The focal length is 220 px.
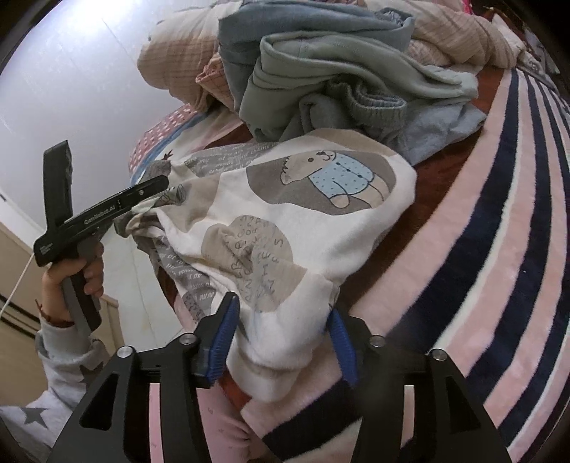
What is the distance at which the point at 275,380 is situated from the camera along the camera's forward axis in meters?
0.105

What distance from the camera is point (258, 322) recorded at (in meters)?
0.110

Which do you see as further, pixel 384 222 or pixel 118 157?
pixel 118 157

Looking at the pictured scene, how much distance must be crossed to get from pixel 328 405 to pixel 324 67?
0.815 ft

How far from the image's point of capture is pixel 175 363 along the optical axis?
0.061 m

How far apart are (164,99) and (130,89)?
315 millimetres

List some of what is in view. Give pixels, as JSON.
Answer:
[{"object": "blanket", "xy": [481, 232]}]

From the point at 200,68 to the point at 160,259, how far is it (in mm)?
339

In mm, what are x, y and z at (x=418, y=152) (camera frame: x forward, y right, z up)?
(179, 143, 92)

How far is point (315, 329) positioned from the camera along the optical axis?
10.1 centimetres

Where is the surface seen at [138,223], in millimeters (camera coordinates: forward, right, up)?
(218, -166, 21)

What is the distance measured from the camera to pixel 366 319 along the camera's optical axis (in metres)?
0.137

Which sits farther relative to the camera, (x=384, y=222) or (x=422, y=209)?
(x=422, y=209)

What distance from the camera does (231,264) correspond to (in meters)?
0.151

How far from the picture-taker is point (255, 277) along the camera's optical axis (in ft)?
0.417

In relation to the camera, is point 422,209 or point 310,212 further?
point 422,209

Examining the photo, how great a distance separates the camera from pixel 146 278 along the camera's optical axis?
41.02 inches
